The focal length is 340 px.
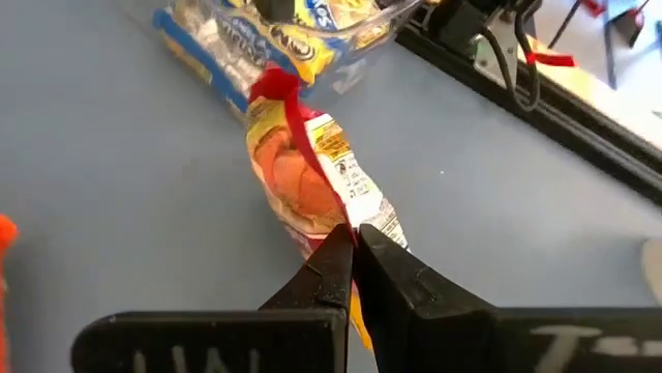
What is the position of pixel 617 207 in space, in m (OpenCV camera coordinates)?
(0.303, 0.025, 0.349)

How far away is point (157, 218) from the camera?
0.20m

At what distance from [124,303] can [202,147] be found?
0.340 feet

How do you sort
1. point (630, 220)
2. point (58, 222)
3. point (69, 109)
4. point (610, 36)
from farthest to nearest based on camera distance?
1. point (610, 36)
2. point (630, 220)
3. point (69, 109)
4. point (58, 222)

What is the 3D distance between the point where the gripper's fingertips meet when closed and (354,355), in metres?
0.12

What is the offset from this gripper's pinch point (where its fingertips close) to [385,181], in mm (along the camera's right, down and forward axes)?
(34, -20, 155)

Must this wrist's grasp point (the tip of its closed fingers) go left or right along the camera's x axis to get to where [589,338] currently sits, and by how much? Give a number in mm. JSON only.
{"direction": "right", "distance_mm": 17}

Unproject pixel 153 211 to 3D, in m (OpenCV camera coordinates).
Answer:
(-0.102, 0.016, 0.197)

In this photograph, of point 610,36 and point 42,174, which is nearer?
point 42,174

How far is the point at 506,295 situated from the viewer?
25.2 cm

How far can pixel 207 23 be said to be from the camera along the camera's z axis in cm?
22.1

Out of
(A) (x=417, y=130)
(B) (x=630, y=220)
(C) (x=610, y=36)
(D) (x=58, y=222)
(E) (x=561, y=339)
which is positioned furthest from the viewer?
(C) (x=610, y=36)

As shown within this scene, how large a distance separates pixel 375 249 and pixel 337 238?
0.01 meters

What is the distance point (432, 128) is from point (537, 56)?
0.454ft

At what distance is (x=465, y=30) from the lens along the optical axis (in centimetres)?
33.0

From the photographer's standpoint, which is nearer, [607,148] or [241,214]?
[241,214]

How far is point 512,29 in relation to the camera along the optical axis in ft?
1.09

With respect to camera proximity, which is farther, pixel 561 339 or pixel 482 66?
pixel 482 66

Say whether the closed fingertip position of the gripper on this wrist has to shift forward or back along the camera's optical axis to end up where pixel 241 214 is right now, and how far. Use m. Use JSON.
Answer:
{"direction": "forward", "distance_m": 0.105}

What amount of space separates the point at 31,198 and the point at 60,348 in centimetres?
8.1

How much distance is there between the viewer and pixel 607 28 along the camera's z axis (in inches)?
109.12

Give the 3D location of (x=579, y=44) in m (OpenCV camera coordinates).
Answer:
(1.859, -1.032, 2.461)

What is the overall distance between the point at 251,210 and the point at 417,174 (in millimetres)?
139

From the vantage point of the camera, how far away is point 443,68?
1.170 feet

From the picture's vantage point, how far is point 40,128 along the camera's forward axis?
19.7 cm

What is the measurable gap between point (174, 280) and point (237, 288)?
3.4 cm

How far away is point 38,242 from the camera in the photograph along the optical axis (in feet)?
0.56
